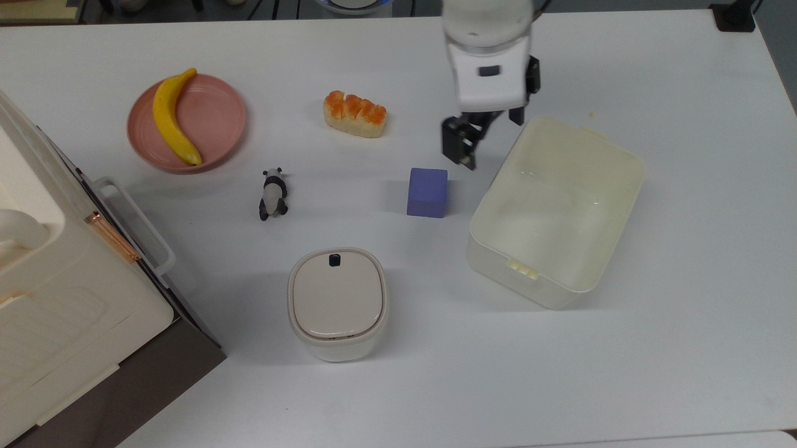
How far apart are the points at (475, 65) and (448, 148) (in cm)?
15.4
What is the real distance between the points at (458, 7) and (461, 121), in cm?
16.1
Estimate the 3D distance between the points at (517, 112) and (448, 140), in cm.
12.8
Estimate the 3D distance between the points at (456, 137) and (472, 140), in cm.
4.1
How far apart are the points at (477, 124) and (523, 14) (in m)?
0.161
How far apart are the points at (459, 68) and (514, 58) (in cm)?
5.2
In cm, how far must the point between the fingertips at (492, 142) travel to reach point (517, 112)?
4.9
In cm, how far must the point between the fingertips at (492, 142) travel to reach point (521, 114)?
5.0
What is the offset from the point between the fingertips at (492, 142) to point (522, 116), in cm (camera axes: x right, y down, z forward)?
3.6, -3.2, -1.5
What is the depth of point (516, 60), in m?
0.529
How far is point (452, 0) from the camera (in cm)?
49.4
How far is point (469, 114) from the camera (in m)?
0.639
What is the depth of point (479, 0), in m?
0.479
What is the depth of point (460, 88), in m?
0.535
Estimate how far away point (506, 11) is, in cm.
49.6
